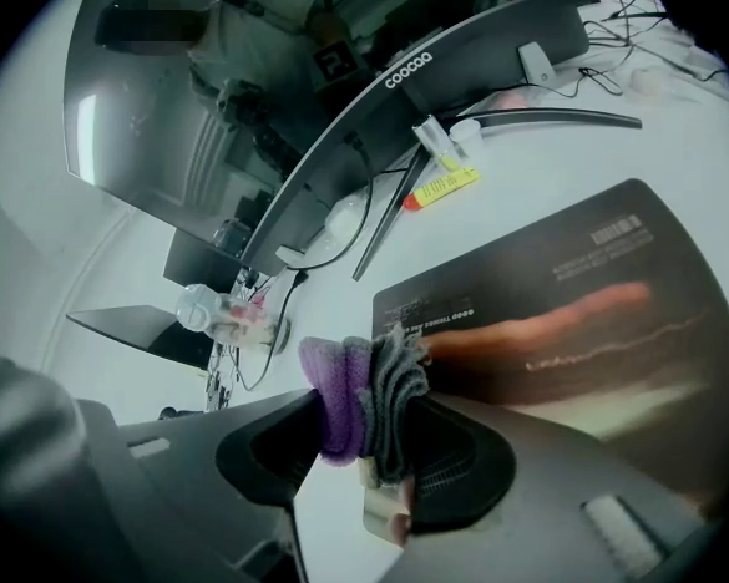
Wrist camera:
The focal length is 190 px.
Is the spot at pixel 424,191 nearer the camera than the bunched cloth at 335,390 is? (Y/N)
N
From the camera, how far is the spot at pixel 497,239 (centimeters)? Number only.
11.2
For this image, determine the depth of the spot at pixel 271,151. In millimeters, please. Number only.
147
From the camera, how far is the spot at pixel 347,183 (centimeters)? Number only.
24.5
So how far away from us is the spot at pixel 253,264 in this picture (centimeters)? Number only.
43.3
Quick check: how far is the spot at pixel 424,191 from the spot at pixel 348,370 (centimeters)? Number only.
17.5
